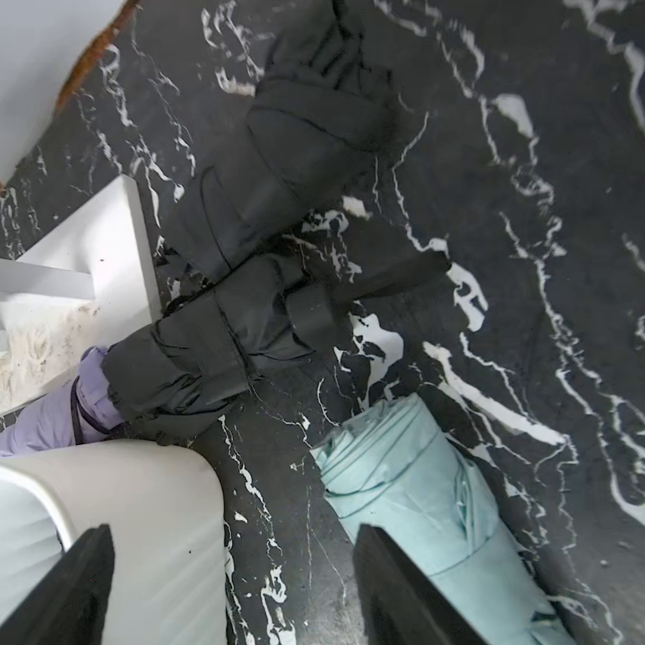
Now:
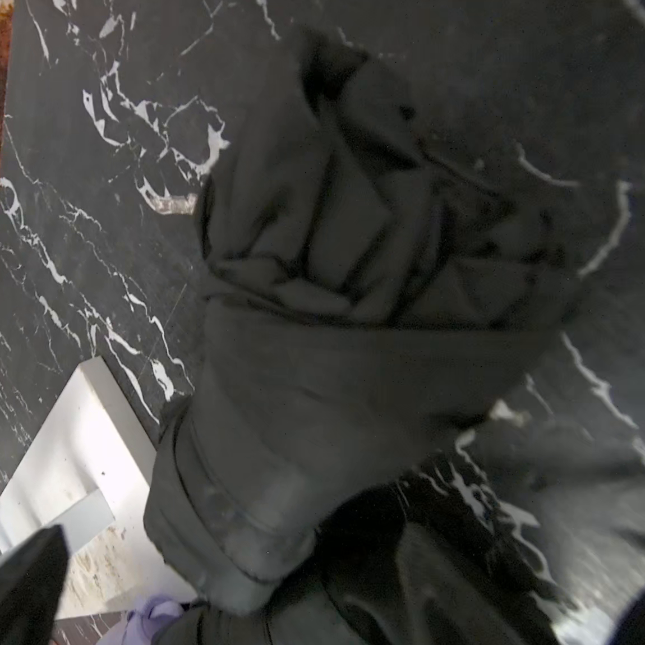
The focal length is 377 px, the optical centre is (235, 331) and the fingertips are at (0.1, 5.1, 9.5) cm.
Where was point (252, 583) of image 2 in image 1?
[222, 259]
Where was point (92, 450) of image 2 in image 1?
[100, 241]
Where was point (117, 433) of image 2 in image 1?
[132, 226]
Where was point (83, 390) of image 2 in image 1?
[115, 193]
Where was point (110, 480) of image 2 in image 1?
[105, 266]
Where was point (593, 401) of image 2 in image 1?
[397, 207]
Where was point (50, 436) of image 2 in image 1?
[61, 234]
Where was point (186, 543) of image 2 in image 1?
[189, 227]
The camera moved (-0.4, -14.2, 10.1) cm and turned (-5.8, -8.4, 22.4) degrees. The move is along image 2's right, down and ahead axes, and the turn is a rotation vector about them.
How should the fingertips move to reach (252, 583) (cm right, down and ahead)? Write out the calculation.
Match in image 1: (222, 259)
Lens distortion: small
Corrected for the turn = (222, 259) rotated by (5.8, 8.4, -22.4) degrees = (242, 219)
Disparity in y = 219 - 583 = -364 px
Pixels from centre = 219 - 331 = -112 px
Depth = (focal length * move down - pixels from centre * move ahead) / disparity = (377 * (-14.2) - (-112) * 10.1) / (-364) = (-5353.4 - (-1131.2)) / (-364) = -4222.2 / (-364) = 11.6 cm
Right of the camera ≈ 0.5 cm
Down from the camera ≈ 7.2 cm
Offset = (right, down, depth) - fingertips = (0.5, 7.2, 11.6) - (0.1, 5.1, 9.5) = (0.4, 2.1, 2.1) cm
Is that point where the fingertips would close? no
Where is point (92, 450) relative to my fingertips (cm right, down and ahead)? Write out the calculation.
Match in image 1: (100, 241)
Lens distortion: small, but non-square pixels can throw off triangulation
Depth ≈ 25.2 cm
Right of the camera ≈ -9.5 cm
Down from the camera ≈ 7.4 cm
Offset = (right, down, depth) - fingertips = (-9.5, 7.4, 25.2) - (0.1, 5.1, 9.5) = (-9.6, 2.3, 15.7) cm
Is that point where the fingertips would close? no
